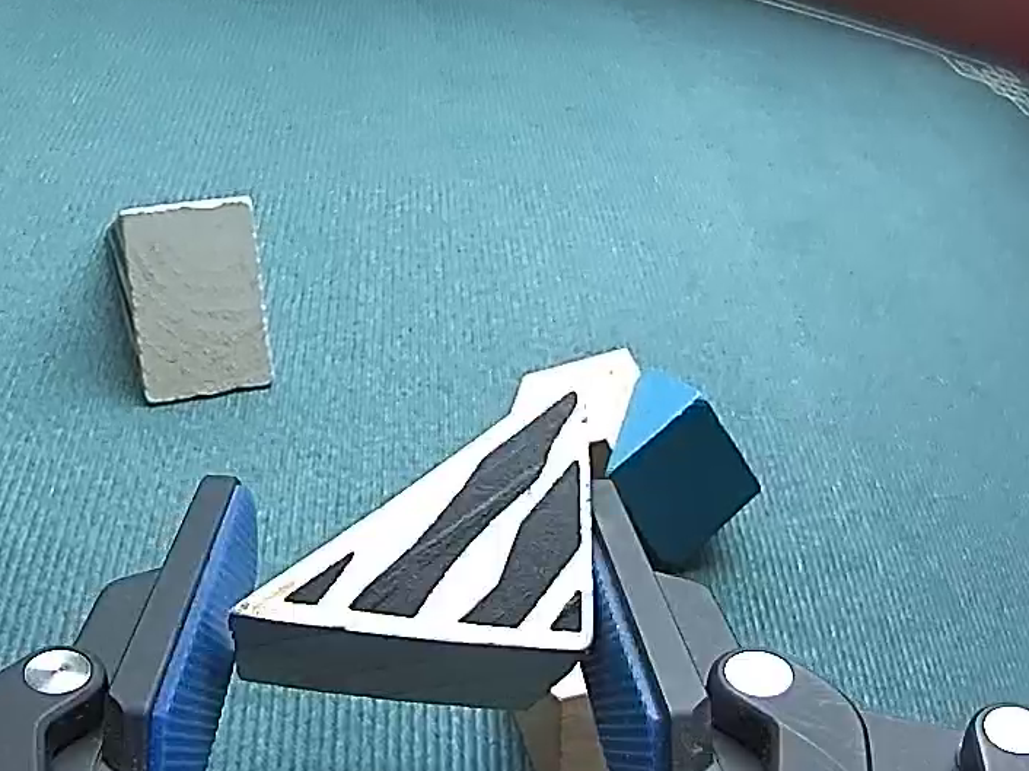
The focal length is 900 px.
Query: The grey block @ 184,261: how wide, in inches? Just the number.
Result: 1.2
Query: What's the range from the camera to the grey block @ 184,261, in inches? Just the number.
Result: 7.7
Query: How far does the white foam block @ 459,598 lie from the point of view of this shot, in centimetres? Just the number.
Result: 9.1
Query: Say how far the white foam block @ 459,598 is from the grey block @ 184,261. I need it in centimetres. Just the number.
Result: 12.4
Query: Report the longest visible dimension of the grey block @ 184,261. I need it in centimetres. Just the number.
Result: 4.3
